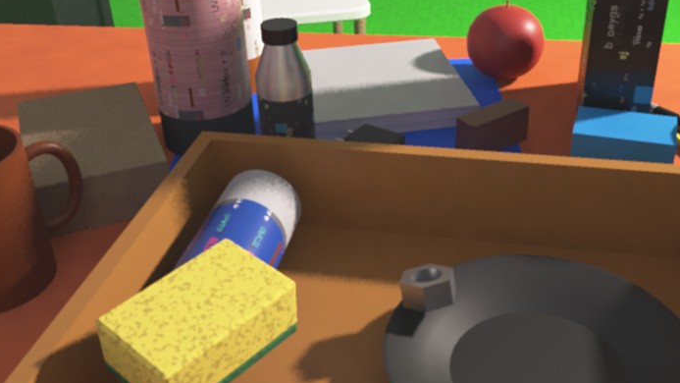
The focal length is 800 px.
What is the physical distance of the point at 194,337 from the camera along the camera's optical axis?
406 mm

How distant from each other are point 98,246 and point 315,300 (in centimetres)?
18.9

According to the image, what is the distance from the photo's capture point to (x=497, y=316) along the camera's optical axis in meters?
0.53

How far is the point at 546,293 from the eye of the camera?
539 millimetres

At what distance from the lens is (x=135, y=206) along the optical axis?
0.66m

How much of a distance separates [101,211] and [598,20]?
0.43m

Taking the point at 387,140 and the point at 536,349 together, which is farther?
the point at 387,140

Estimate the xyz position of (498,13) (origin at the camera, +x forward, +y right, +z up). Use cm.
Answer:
(82.9, 16.7, 18.7)

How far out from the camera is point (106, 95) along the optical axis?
75.8cm

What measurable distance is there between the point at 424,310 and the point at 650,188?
0.628ft

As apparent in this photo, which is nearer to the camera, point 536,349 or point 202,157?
point 536,349

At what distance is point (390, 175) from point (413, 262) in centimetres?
6.7

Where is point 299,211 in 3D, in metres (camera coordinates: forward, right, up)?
(0.605, -0.030, -0.015)

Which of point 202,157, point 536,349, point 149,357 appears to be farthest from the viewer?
point 202,157

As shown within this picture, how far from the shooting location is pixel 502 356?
499mm

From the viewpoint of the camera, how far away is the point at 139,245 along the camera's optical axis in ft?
1.68

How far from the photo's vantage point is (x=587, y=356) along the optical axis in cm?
49.5
